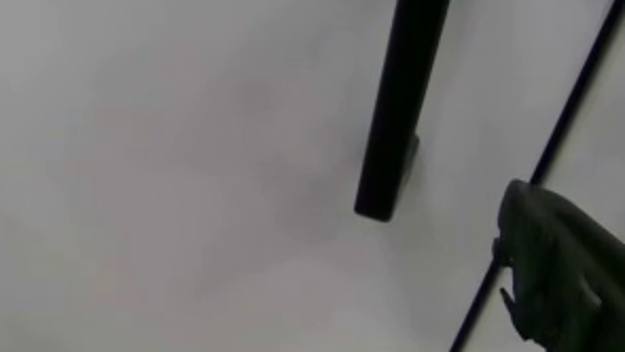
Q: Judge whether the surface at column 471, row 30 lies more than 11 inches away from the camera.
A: Nope.
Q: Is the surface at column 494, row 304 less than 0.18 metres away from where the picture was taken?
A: Nope.
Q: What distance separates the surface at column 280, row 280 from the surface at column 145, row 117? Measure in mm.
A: 85 millimetres.
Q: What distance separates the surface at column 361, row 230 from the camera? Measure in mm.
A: 250 millimetres.
